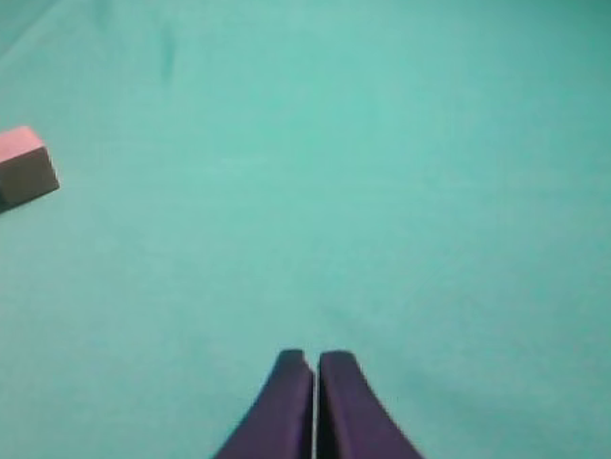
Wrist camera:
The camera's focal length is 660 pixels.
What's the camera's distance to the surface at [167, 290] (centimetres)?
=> 30.5 centimetres
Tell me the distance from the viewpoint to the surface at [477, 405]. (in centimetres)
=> 25.2 centimetres
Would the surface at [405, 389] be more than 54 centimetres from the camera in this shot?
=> No
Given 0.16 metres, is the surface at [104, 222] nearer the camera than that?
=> No
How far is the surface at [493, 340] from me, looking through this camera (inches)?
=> 10.8 inches
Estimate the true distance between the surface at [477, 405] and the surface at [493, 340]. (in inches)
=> 1.3 inches
